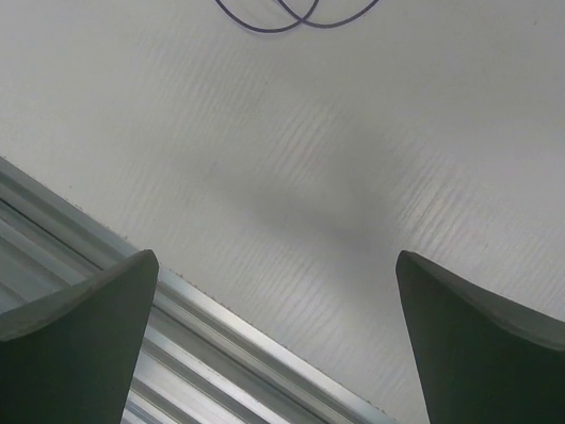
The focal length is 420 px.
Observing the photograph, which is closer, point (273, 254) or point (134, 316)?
point (134, 316)

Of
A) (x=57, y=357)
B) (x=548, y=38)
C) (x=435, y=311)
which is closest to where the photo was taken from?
(x=57, y=357)

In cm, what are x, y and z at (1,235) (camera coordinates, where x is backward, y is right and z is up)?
(-28.7, -19.6, -1.7)

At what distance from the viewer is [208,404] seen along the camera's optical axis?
27.8 centimetres

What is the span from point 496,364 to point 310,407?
215 mm

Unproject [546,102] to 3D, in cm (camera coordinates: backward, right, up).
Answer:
(-23.2, 14.7, 6.1)

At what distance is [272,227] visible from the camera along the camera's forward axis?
26.0 centimetres

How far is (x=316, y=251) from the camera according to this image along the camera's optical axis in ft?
0.844

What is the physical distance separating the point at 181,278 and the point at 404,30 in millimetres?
203

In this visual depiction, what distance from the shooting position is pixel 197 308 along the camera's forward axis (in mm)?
274

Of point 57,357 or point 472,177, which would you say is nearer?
point 57,357

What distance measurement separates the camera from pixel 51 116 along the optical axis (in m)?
0.273

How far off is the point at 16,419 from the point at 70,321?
0.022 meters

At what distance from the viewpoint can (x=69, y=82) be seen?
0.882 feet

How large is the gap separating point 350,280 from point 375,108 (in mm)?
104

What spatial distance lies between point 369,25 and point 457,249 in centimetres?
14.1

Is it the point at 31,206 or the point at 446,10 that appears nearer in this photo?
the point at 446,10

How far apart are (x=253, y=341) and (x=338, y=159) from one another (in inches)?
5.08

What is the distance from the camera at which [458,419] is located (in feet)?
0.330

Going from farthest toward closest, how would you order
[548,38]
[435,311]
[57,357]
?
[548,38] > [435,311] > [57,357]

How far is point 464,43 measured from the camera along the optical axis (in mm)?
235

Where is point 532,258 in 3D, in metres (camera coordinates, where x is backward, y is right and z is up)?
(-0.240, 0.144, -0.026)

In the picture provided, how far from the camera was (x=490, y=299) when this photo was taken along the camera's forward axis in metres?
0.098
